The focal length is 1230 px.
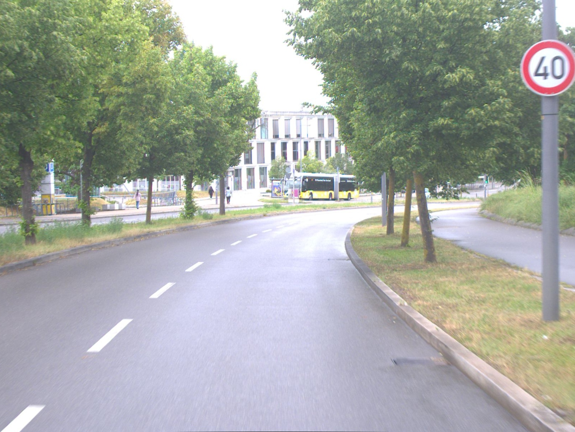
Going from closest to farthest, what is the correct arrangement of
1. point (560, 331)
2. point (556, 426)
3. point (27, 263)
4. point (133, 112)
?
point (556, 426) < point (560, 331) < point (27, 263) < point (133, 112)

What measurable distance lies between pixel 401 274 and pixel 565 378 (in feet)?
40.4

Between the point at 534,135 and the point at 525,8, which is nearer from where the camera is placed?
the point at 534,135

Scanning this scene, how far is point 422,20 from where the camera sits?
21.0 m

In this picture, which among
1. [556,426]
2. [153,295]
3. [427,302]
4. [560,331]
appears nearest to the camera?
[556,426]

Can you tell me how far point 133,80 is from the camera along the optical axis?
121 feet

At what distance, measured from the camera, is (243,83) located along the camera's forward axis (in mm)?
57192

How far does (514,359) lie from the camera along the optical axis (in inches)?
422

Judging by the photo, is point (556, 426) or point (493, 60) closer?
point (556, 426)

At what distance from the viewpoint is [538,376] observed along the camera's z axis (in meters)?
9.76

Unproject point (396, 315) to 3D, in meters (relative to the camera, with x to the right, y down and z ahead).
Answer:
(1.39, 1.26, 15.81)

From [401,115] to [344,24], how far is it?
106 inches

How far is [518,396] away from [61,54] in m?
16.0

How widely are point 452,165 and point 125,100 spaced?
14363 millimetres

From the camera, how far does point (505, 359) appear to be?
10729 millimetres

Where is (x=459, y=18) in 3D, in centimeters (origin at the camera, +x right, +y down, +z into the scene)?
(288, -328, 2068)

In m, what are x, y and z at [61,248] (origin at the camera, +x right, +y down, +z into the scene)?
(-5.13, 0.74, 27.84)

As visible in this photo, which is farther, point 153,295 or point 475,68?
point 475,68

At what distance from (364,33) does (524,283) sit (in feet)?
17.0

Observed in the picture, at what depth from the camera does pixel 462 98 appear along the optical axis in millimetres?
21436

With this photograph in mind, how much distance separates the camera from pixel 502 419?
8.39 metres

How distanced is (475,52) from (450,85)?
714mm

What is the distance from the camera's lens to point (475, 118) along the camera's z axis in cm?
2139
